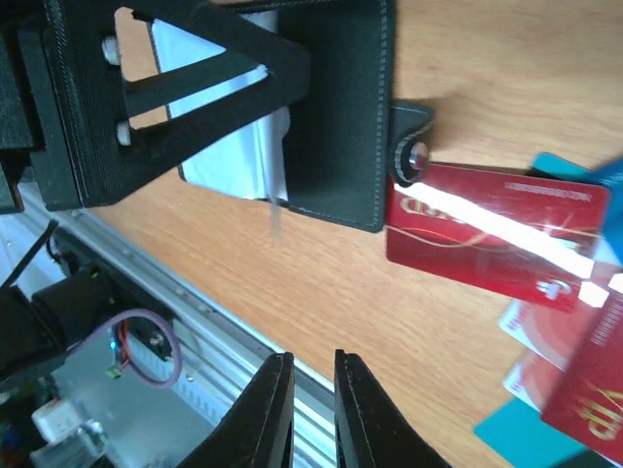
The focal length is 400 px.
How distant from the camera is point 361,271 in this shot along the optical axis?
0.720 ft

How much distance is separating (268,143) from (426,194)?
8.7 cm

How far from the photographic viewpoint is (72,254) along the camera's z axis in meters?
0.438

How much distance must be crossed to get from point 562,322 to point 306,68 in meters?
0.141

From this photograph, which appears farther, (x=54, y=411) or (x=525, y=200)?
(x=54, y=411)

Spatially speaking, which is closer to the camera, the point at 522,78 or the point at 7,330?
the point at 522,78

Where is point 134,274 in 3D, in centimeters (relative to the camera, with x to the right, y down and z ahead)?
(-17.0, 3.9, 38.3)

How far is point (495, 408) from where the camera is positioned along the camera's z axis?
0.203 meters

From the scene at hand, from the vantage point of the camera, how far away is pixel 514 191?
15.3 cm

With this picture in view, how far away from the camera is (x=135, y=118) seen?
286mm

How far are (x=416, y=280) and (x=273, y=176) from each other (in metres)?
0.094

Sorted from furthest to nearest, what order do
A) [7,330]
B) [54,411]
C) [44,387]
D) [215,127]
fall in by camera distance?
[44,387]
[54,411]
[7,330]
[215,127]

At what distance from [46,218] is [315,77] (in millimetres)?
429

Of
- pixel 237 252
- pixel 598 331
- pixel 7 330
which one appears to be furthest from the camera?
pixel 7 330

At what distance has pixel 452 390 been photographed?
21.5cm

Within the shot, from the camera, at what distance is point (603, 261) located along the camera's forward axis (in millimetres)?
144

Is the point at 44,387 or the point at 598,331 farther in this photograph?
the point at 44,387

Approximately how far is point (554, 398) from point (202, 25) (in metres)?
0.200

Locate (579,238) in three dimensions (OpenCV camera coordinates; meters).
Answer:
(0.099, 0.002, 0.145)

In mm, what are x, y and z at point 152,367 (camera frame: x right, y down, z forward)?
(-175, 148, 439)

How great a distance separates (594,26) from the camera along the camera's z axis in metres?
0.123

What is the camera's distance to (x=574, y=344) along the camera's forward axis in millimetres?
162

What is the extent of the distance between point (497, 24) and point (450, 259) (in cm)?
9.6
